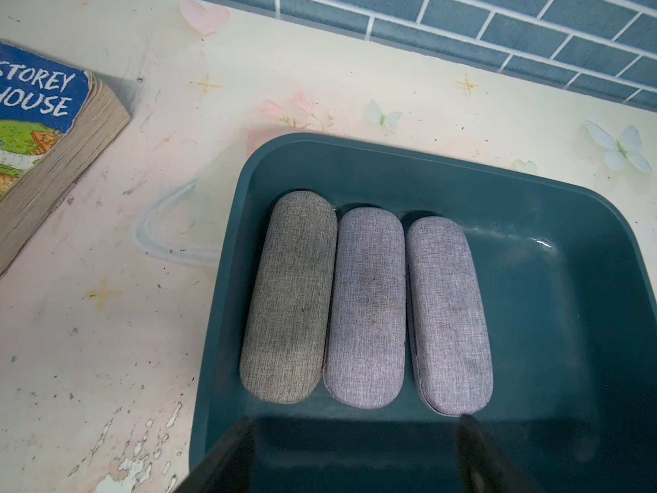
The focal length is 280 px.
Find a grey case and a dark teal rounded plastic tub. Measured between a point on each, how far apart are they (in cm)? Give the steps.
Grey case: pixel (287, 315), depth ~ 20.9 cm
Dark teal rounded plastic tub: pixel (584, 412), depth ~ 26.1 cm
Difference in the image plane ~ 28.1 cm
Depth difference = 26.1 - 20.9 = 5.2 cm
Distance = sqrt(difference in the image plane**2 + depth difference**2) = sqrt(28.1**2 + 5.2**2) = 28.6 cm
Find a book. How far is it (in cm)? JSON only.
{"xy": [44, 115], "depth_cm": 21.7}
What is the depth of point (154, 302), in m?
0.226
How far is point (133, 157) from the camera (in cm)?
25.6
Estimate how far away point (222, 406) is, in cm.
17.0
